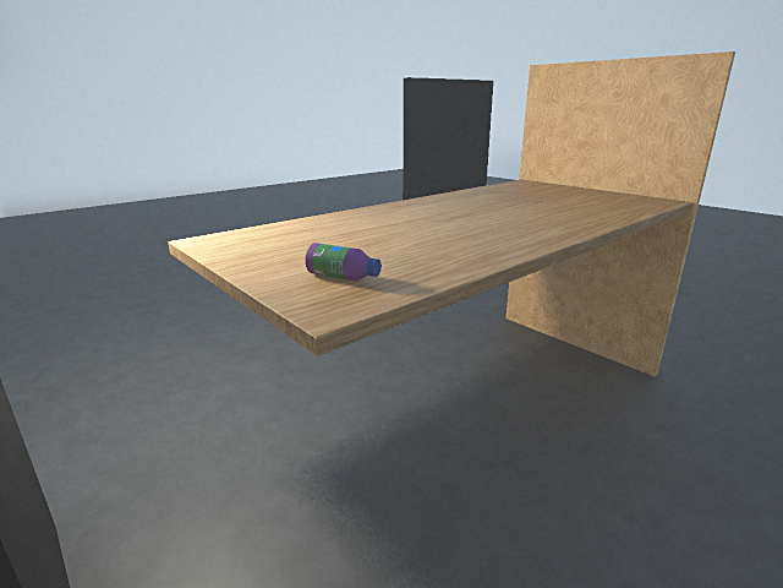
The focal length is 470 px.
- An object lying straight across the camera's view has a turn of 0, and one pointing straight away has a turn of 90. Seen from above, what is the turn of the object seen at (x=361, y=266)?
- 26°.
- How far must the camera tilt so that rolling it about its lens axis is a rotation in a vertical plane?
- 22°.
